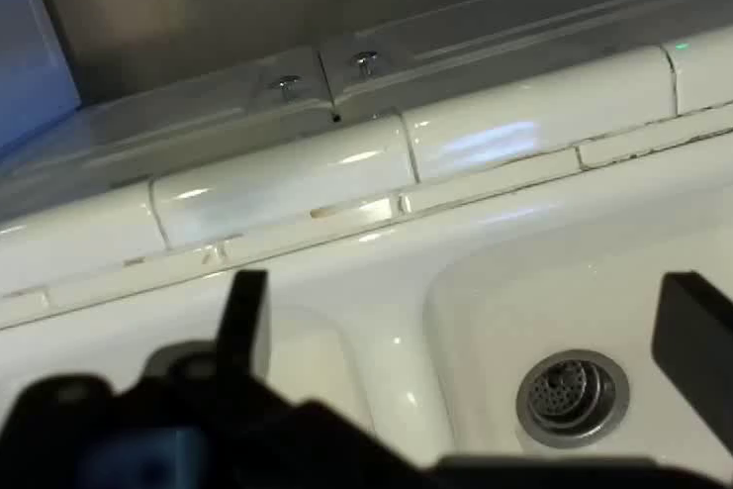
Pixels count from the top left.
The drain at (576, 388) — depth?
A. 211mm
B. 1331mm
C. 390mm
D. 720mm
D.
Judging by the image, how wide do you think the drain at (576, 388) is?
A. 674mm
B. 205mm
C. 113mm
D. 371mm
C.
